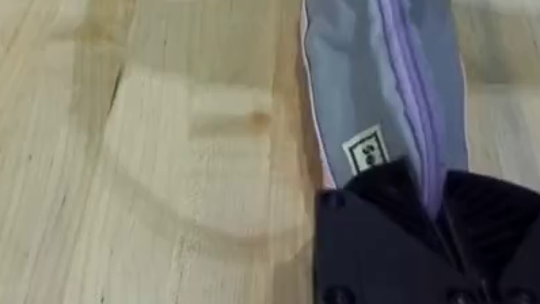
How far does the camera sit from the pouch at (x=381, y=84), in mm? 195
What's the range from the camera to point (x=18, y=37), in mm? 305
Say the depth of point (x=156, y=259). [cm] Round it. 25
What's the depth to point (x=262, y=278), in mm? 248
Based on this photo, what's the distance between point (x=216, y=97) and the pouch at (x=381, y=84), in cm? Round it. 13
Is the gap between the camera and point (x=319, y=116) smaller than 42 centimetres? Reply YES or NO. YES.
